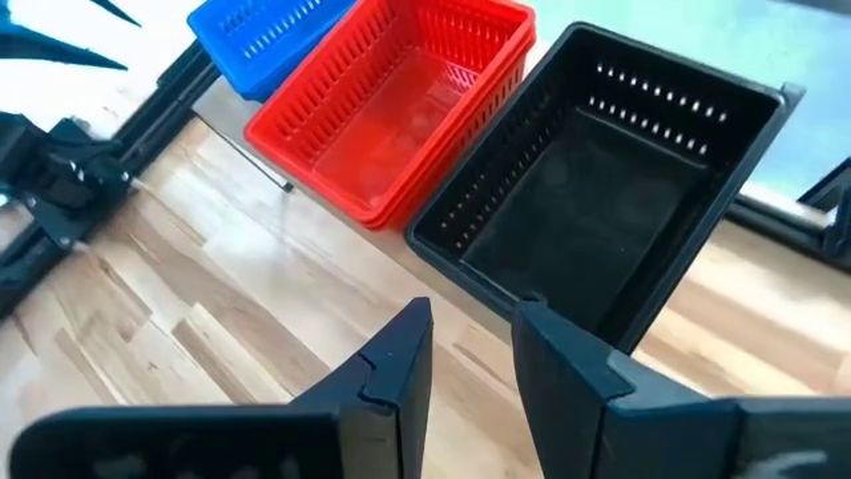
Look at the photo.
Panning which way, left or right, would be sensible if you want the blue basket at [258, 33] centred in the shot?
left
Which way should the black basket at [568, 220] be pushed to move it toward the nearest side edge of the photo, right or left?
right
Suppose two copies of the black basket at [568, 220] slid sideways at the same speed in opposite directions. Which way, left or right, is the one that exits the photo first going?
right
